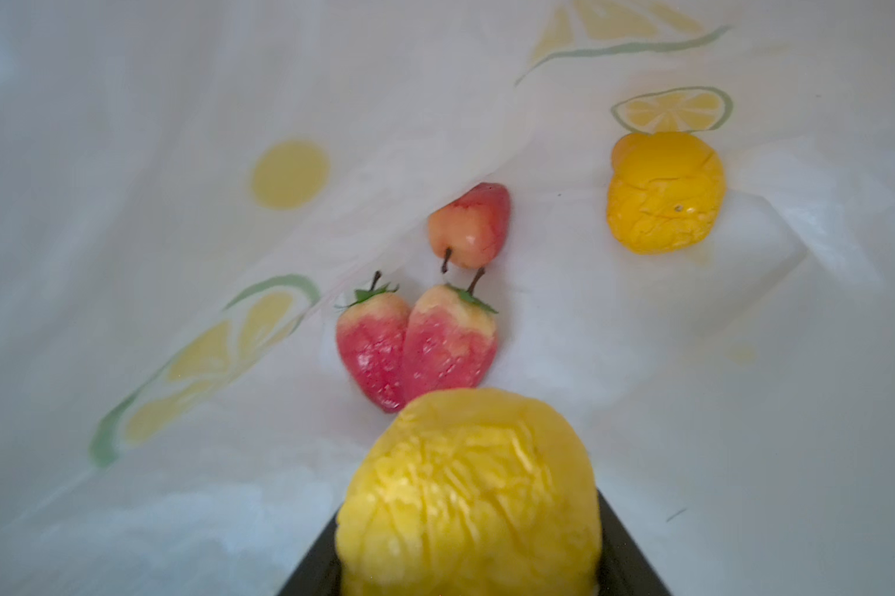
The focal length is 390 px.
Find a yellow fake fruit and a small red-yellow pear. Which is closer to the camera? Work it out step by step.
Yellow fake fruit: pixel (471, 465), depth ≈ 7.0 cm
Small red-yellow pear: pixel (471, 225), depth ≈ 25.2 cm
Compare the depths: 7.0 < 25.2
Closer to the camera: yellow fake fruit
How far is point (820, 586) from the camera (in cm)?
16.5
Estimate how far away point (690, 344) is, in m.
0.219
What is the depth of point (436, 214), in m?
0.269
